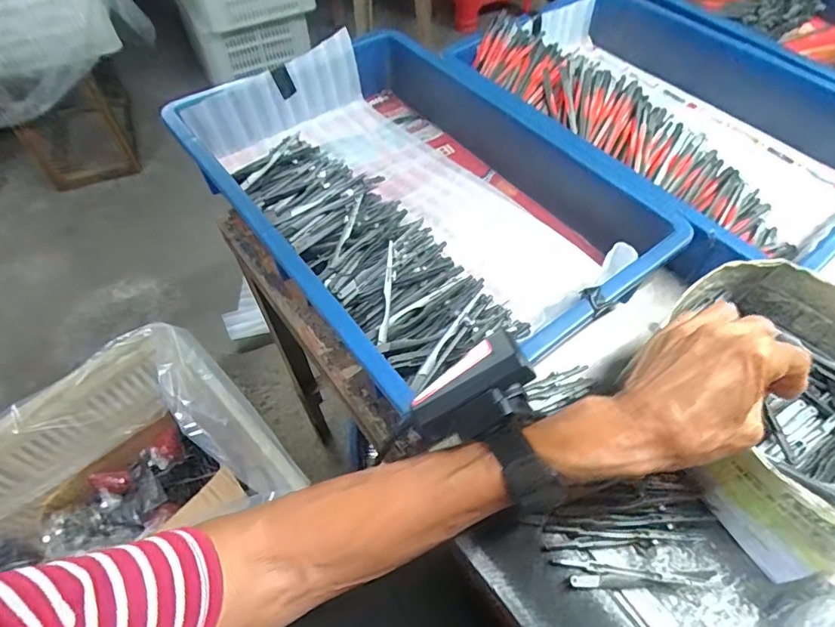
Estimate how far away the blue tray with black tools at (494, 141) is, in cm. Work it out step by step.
Endpoints: (163, 110), (408, 402)
True span ≈ 36.9 cm
Span in the image = √((408 - 163)² + (402 - 110)²) = 381 px
Focal length ≈ 490 px
Distance = focal length · true span / span in the image = 490 · 36.9 / 381 = 47.5 cm
